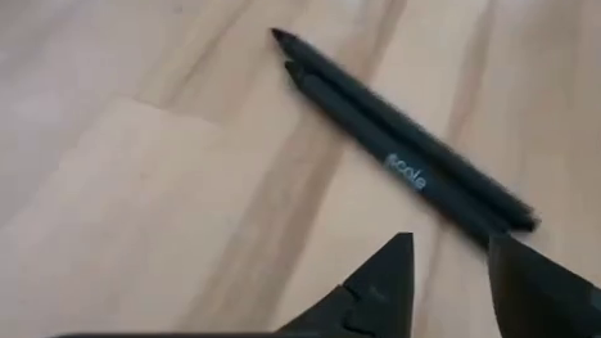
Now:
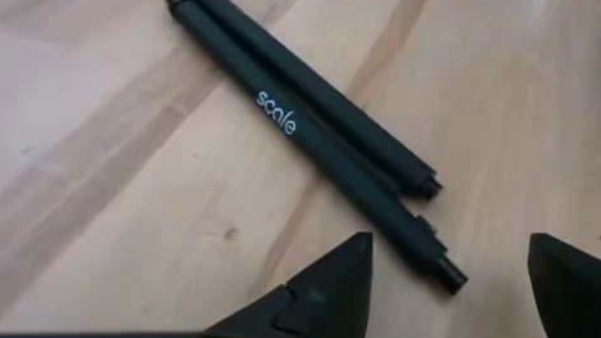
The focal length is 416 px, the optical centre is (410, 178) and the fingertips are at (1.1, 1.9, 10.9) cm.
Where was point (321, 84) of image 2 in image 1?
[432, 140]
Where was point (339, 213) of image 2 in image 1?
[466, 252]
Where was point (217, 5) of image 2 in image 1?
[334, 76]
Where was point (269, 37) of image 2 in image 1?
[379, 100]
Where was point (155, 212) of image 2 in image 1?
[334, 263]
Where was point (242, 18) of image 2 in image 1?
[354, 83]
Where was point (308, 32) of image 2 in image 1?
[404, 86]
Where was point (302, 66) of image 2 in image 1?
[412, 125]
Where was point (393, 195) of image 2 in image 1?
[504, 231]
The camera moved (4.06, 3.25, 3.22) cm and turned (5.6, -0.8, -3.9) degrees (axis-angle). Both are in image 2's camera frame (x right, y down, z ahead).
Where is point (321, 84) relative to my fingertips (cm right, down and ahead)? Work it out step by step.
In image 1: (432, 140)
Lens distortion: small
Corrected for the turn = (432, 140) rotated by (-5.6, 0.8, 3.9) degrees = (439, 182)
Disparity in x = 439 - 321 = 118 px
Pixels from centre = 439 - 410 = 29 px
Depth = (focal length * move right - pixels from centre * move ahead) / disparity = (416 * 4.06 - 29 * 3.22) / 118 = (1688.96 - 93.38) / 118 = 1595.58 / 118 = 13.5 cm
Right of the camera = (x - centre x) * depth / focal length = (321 - 410) * 13.5 / 416 = -2.9 cm
Down from the camera = (y - centre y) * depth / focal length = (84 - 178) * 13.5 / 416 = -3.1 cm
Offset = (right, down, depth) - fingertips = (-2.9, -3.1, 13.5) - (1.1, 1.9, 10.9) = (-4.0, -5.0, 2.6) cm
Between the fingers? no
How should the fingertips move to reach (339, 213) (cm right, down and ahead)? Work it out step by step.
In image 1: (466, 252)
Lens distortion: small
Corrected for the turn = (466, 252) rotated by (-5.6, 0.8, 3.9) degrees = (467, 299)
Disparity in x = 467 - 339 = 128 px
Pixels from centre = 467 - 410 = 57 px
Depth = (focal length * move right - pixels from centre * move ahead) / disparity = (416 * 4.06 - 57 * 3.22) / 128 = (1688.96 - 183.54) / 128 = 1505.42 / 128 = 11.8 cm
Right of the camera = (x - centre x) * depth / focal length = (339 - 410) * 11.8 / 416 = -2.0 cm
Down from the camera = (y - centre y) * depth / focal length = (213 - 178) * 11.8 / 416 = 1.0 cm
Offset = (right, down, depth) - fingertips = (-2.0, 1.0, 11.8) - (1.1, 1.9, 10.9) = (-3.1, -0.9, 0.9) cm
Between the fingers? maybe
